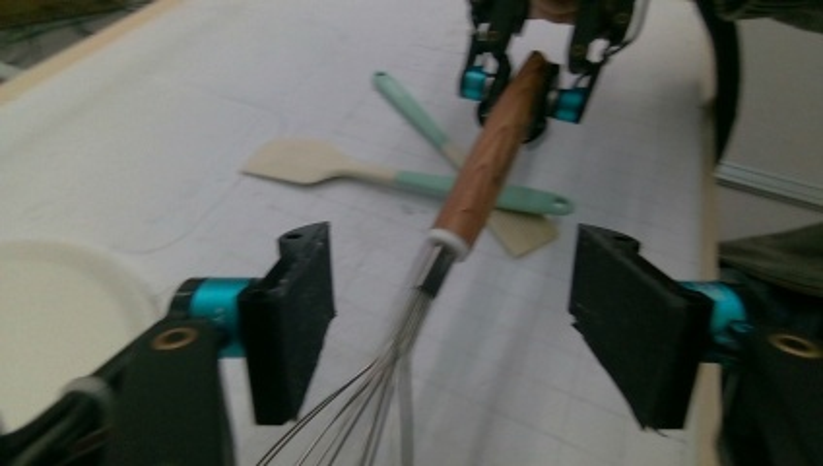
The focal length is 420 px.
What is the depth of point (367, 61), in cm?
36.4
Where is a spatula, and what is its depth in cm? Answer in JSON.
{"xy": [296, 160], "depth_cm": 27.8}
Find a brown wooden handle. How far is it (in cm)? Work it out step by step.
Pixel: (484, 171)
Endpoints: (481, 138), (514, 154)
Apparent size = √((514 - 481)² + (154 - 138)²) = 37 px
Physical size ≈ 1.6 cm
Depth = focal length × physical size / apparent size = 420 × 1.6 / 37 = 18.2 cm
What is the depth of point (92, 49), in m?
0.38
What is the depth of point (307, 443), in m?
0.17
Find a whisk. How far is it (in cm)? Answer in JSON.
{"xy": [356, 428], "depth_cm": 17.8}
